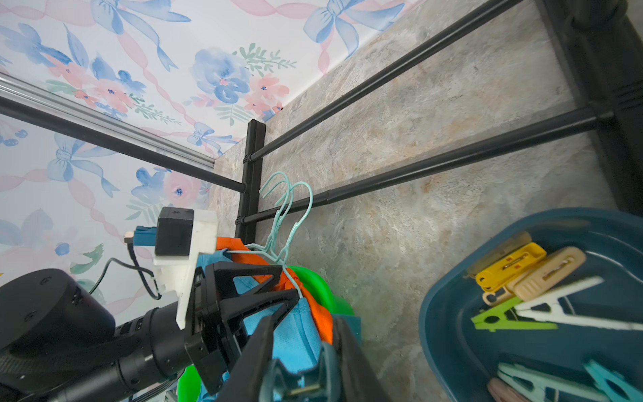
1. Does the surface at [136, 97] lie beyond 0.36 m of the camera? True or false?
True.
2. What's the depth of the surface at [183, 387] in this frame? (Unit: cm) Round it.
About 42 cm.
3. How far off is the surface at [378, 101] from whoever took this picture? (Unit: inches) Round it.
About 15 in.
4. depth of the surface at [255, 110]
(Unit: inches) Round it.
About 25 in.
